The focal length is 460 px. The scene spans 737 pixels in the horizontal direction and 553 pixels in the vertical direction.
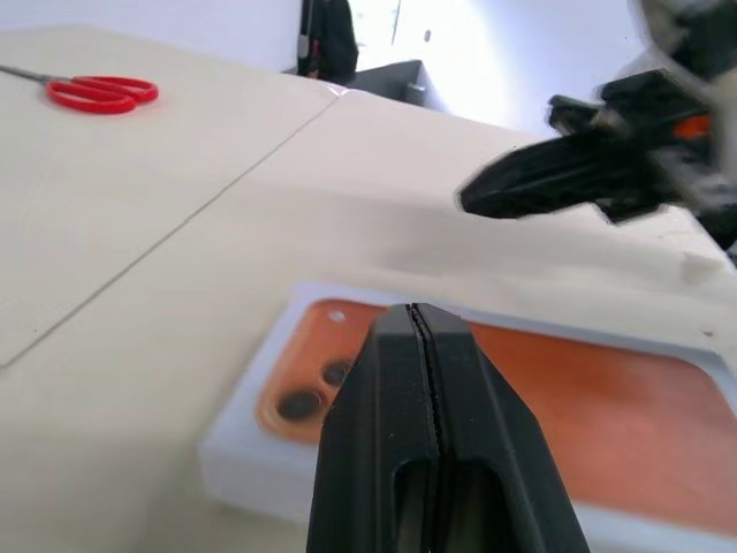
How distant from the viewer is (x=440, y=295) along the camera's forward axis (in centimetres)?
26.6

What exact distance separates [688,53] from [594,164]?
5.0 cm

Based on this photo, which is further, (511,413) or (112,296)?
(112,296)

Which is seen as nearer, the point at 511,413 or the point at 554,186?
the point at 511,413

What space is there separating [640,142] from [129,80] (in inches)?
18.31

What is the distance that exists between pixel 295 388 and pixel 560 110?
178 millimetres

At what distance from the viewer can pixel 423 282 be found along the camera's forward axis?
0.893 feet

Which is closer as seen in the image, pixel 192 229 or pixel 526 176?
pixel 526 176

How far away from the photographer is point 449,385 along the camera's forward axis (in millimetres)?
65

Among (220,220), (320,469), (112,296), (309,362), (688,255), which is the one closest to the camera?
(320,469)

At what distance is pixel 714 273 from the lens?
373 mm

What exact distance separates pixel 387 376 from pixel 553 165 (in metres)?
0.168

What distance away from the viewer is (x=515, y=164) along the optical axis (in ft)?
0.667

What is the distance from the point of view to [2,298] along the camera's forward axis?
20.7 cm

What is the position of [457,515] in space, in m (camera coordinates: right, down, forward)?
(0.012, 0.031, 0.059)

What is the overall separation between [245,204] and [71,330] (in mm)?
146

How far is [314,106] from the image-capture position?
54.7 cm

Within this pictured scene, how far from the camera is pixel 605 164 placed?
7.81 inches

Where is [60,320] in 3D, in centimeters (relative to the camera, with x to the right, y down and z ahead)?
(-14.0, 1.9, 20.3)

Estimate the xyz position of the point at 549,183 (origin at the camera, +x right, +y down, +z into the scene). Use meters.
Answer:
(0.080, -0.042, 0.200)

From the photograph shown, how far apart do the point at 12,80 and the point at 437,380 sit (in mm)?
549

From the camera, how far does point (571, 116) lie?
213 mm

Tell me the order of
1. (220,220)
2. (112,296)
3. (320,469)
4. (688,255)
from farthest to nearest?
1. (688,255)
2. (220,220)
3. (112,296)
4. (320,469)
